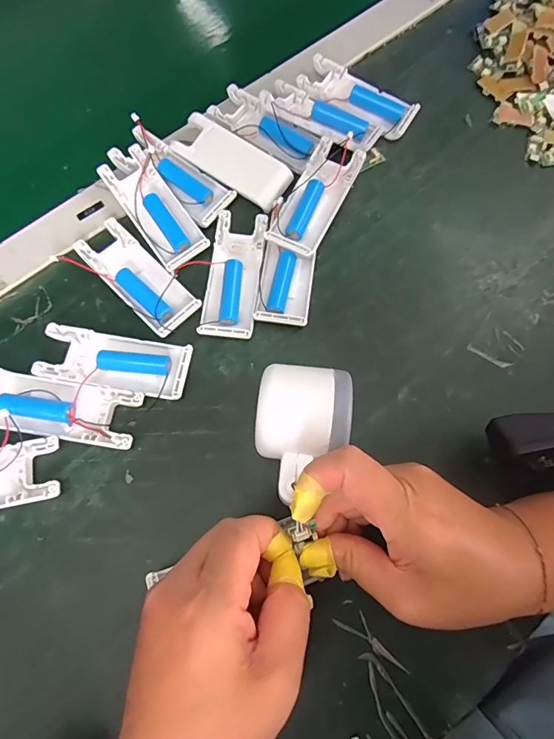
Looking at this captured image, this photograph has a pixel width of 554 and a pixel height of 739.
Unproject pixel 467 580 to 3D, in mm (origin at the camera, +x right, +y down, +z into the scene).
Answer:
(88, 97, 198)

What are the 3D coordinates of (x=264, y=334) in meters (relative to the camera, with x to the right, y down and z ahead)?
(-0.010, -0.026, 0.319)

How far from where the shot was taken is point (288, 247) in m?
0.321

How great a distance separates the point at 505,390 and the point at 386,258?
0.132 m

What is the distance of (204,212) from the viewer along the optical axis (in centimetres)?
34.7

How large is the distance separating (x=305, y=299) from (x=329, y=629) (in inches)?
8.67

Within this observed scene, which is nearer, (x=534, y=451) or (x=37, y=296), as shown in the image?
(x=534, y=451)

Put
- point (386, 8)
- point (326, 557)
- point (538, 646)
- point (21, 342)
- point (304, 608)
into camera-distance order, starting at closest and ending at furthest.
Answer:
point (304, 608) → point (326, 557) → point (538, 646) → point (21, 342) → point (386, 8)

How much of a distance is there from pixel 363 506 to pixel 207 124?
1.060ft

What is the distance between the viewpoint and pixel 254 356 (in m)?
0.315

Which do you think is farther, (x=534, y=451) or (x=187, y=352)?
(x=187, y=352)

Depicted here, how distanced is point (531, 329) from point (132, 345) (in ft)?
0.971

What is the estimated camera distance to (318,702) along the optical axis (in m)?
0.245

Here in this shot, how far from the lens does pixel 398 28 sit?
0.417 metres

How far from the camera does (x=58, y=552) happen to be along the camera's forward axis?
26.9 centimetres

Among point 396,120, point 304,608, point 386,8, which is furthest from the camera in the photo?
point 386,8

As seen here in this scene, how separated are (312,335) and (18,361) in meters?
0.211

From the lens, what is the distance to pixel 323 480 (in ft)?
0.683

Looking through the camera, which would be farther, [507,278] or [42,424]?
[507,278]

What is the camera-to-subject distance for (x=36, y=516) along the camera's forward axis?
277 millimetres

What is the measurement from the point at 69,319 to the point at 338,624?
27.8 cm

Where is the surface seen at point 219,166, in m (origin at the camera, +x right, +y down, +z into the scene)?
(-0.047, -0.166, 0.351)

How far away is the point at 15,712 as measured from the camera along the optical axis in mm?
242
